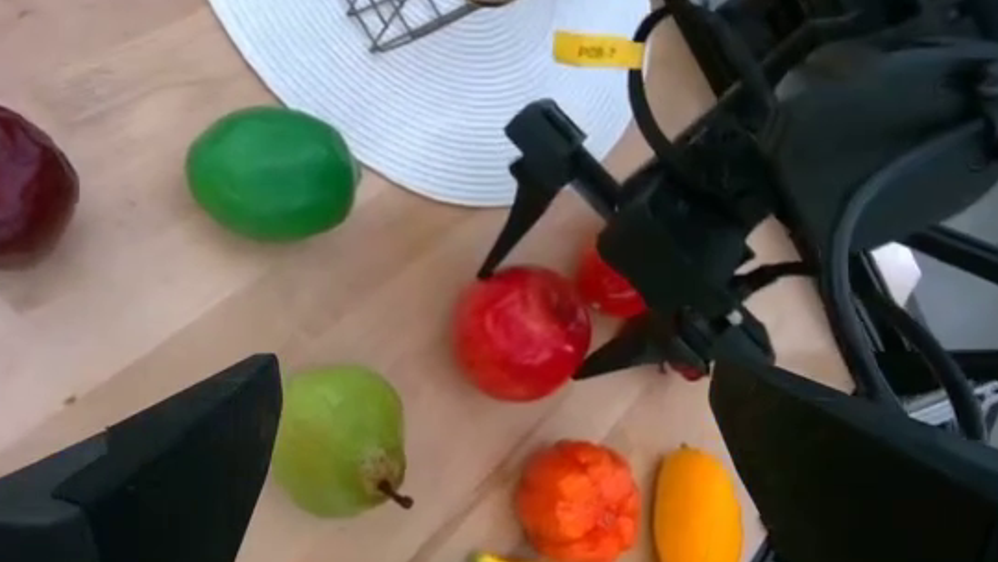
What lateral correction lines the TCP up with the pebbled green lime located at (x=272, y=165)?
Left 4 inches.
Horizontal alignment with the dark red apple located at (x=522, y=318) requires moving which way, left or right?
Right.
How far forward, along the gripper's axis, is the pebbled green lime located at (x=272, y=165) from the tips of the jaws?
7 inches.
What's the approach-axis offset to the dark red apple located at (x=522, y=318) from the fingertips?
8 inches.
